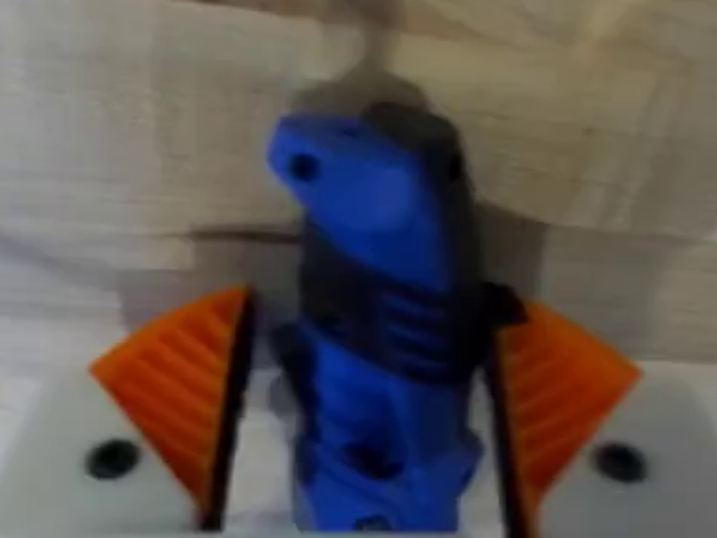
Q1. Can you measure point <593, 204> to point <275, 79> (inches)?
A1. Around 3.8 in.

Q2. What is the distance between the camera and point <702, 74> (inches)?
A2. Around 7.1 in.

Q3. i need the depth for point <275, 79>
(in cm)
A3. Around 16.6 cm.

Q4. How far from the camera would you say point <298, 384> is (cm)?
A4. Around 20.0 cm.

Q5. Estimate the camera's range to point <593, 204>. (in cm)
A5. Around 19.6 cm.

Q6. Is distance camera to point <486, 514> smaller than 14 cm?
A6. No.

